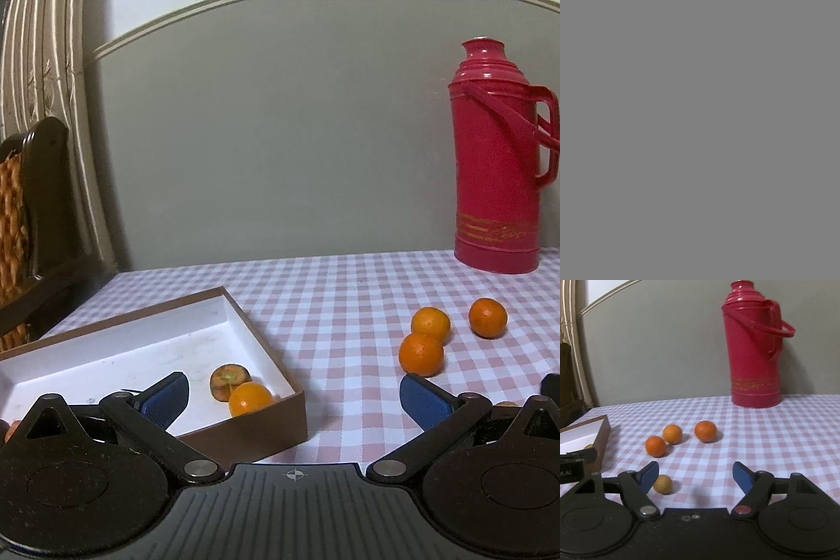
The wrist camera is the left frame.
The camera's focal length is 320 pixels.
[INFO] farther of the point at (173, 294) and the point at (437, 298): The point at (173, 294)
[INFO] nearest pick (the red thermos seen at (502, 173), the brownish fruit seen at (228, 380)): The brownish fruit
[INFO] closer to viewer the point at (235, 409) vs the point at (319, 321): The point at (235, 409)
[INFO] deeper of the point at (205, 447) and the point at (246, 107): The point at (246, 107)
[INFO] estimated 3D distance, the point at (173, 294) to the red thermos seen at (502, 173): 532 mm
